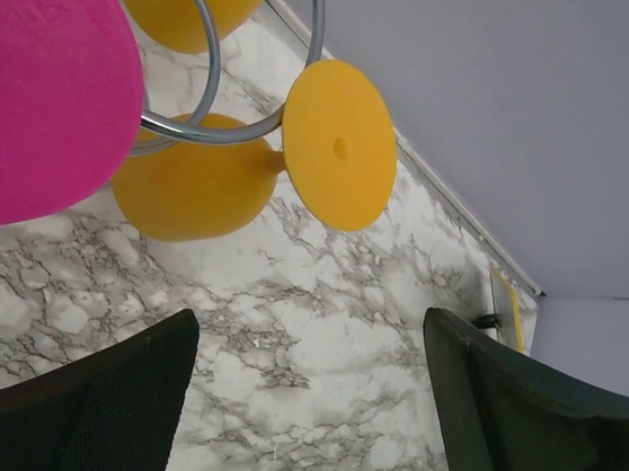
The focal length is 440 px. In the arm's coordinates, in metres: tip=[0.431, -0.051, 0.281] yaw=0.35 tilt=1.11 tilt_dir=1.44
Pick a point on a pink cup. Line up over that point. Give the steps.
Pink cup: pixel (55, 73)
Going straight down, the gripper lands at: (85, 298)
Offset right in the image ≈ -0.076 m
Offset up in the image ≈ 0.061 m
Image right, in the arm's axes = (cos(yaw), sin(yaw)) = (cos(0.35), sin(0.35)) = (0.939, 0.343)
Image up, in the arm's axes = (-sin(yaw), cos(yaw)) = (-0.343, 0.939)
Move = offset right × image right + offset up × image up = -0.076 × (0.939, 0.343) + 0.061 × (-0.343, 0.939) = (-0.092, 0.031) m
Target = tip + move = (0.431, -0.051) + (-0.092, 0.031) = (0.339, -0.020) m
Distance to move = √((-0.092)² + 0.031²) = 0.097 m
Lined up to begin with (within 0.02 m)? 0.097 ≥ 0.02, so no
